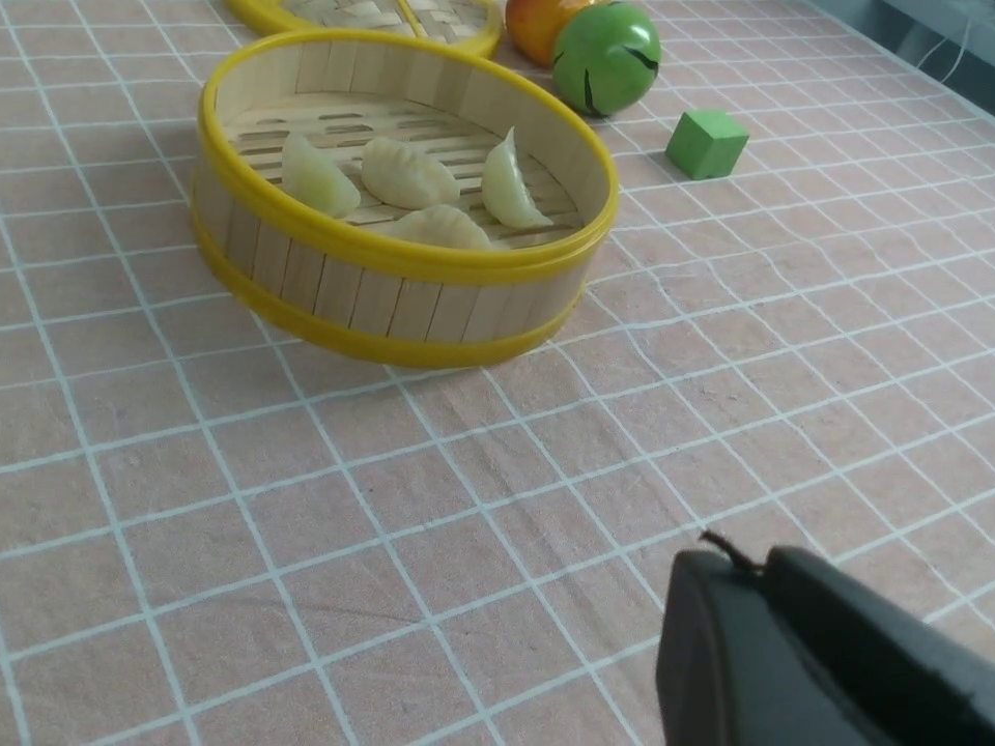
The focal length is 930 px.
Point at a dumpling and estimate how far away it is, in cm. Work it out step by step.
Position in the image: (406, 177)
Opposite edges: (362, 163), (459, 193)
Apparent size = √((459 − 362)² + (193 − 163)²) = 102 px
True size ≈ 5.4 cm
Depth = focal length × true size / apparent size = 930 × 5.4 / 102 = 49.2 cm
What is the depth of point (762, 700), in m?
0.086
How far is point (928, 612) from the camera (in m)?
0.433
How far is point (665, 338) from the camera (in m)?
0.543
